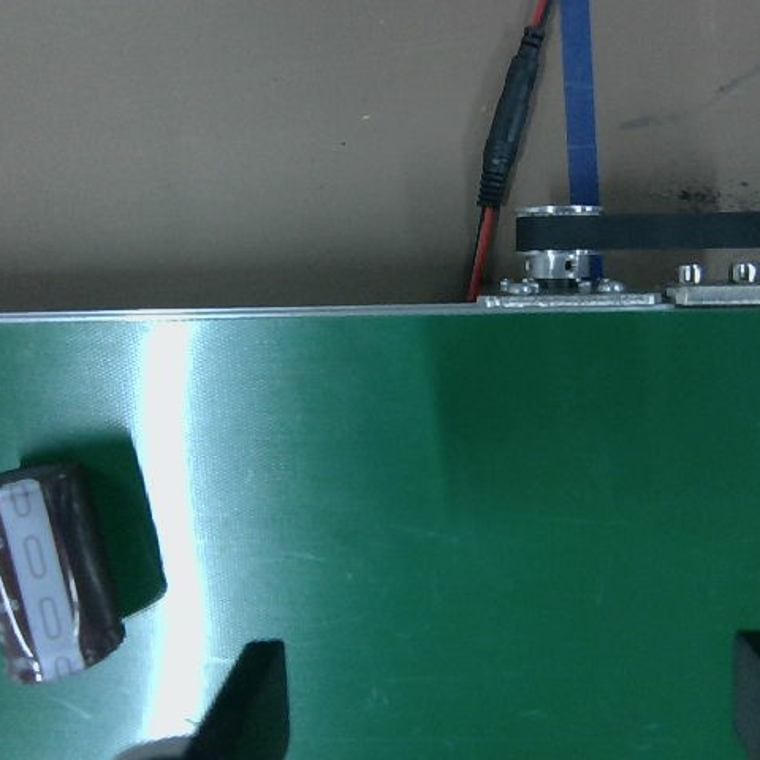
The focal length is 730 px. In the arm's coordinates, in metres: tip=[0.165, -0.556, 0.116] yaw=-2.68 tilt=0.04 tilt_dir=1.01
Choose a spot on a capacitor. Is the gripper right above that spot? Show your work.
Capacitor: at (38, 578)
Where the gripper would land: (499, 571)
Offset right in the picture ≈ -0.127 m
Offset up in the picture ≈ 0.002 m
Picture right, in the arm's axes = (cos(yaw), sin(yaw)) = (cos(-2.68), sin(-2.68)) = (-0.895, -0.445)
Picture up, in the arm's axes = (-sin(yaw), cos(yaw)) = (0.445, -0.895)
Move = offset right × picture right + offset up × picture up = -0.127 × (-0.895, -0.445) + 0.002 × (0.445, -0.895) = (0.115, 0.055) m
Target = tip + move = (0.165, -0.556) + (0.115, 0.055) = (0.280, -0.501) m
Length of the move = √(0.115² + 0.055²) = 0.127 m
Lined up (within 0.02 m)? 0.127 ≥ 0.02, so no
